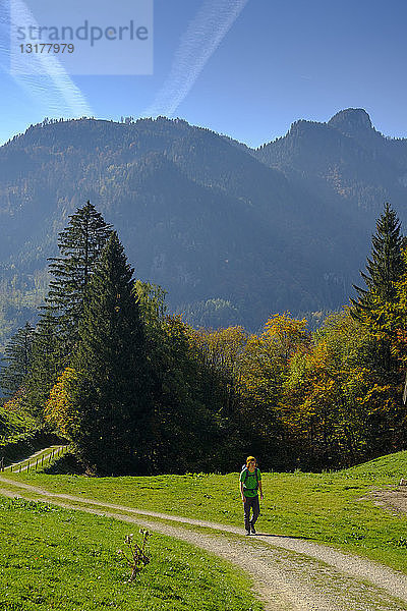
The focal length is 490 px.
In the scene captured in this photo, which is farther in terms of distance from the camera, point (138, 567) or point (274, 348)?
point (274, 348)

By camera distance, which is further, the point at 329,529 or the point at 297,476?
the point at 297,476

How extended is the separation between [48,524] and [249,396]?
40658mm

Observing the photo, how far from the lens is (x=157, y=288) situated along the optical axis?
6081 centimetres

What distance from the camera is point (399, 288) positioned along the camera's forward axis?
155 ft

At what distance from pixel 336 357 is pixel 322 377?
2.77 metres

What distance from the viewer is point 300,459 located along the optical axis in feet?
178

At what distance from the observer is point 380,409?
49.2m

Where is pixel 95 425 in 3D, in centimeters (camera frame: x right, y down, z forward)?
(-997, 1100, 4525)

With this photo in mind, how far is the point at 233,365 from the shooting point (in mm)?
60375

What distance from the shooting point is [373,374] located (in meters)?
51.1

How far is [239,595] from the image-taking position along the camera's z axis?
14055 mm

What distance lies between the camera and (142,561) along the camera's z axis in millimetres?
14656

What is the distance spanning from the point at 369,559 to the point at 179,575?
8265 millimetres

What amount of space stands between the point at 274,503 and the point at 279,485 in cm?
501

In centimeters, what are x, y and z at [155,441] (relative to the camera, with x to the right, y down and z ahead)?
(-466, 1311, 4744)

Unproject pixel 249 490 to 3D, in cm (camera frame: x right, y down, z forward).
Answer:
(202, 808, 2150)

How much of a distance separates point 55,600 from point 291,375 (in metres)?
47.1

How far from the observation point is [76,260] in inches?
2389

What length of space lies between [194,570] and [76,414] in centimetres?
3288

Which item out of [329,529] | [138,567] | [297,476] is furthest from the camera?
[297,476]

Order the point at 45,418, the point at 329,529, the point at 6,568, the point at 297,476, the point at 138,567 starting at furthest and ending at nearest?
the point at 45,418, the point at 297,476, the point at 329,529, the point at 138,567, the point at 6,568

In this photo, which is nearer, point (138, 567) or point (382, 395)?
point (138, 567)
